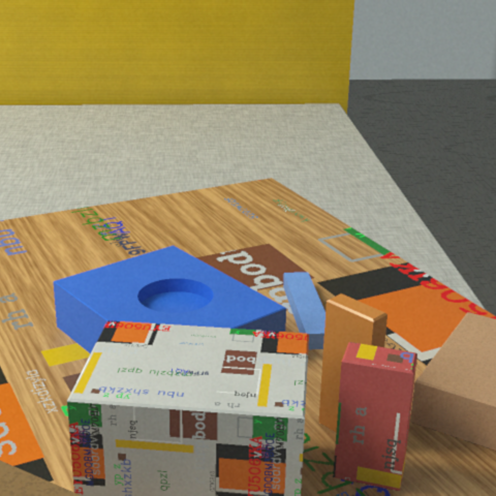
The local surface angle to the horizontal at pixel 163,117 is 0°.
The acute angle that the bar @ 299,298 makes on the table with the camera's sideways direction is 83°.
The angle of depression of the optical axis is 24°.
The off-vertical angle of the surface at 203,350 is 90°.
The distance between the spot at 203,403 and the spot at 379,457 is 8 cm.
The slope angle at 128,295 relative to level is 0°.
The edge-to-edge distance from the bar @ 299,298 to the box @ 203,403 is 8 cm.
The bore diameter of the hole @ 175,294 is 4 cm.
